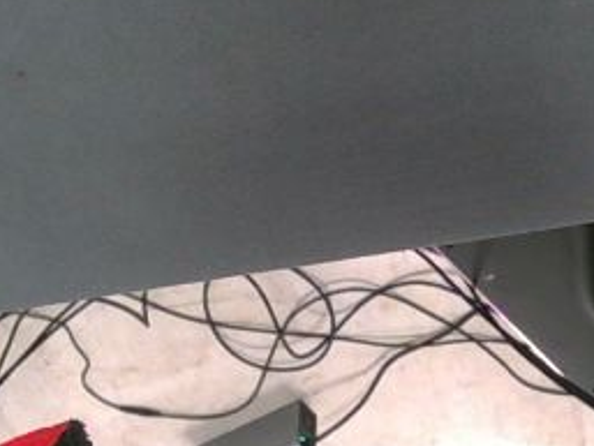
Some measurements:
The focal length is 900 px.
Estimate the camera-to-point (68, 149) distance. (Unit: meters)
0.21

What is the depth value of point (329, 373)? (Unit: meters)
1.40

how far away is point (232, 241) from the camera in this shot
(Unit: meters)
0.22

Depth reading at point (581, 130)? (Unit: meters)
0.20

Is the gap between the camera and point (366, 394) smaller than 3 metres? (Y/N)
Y

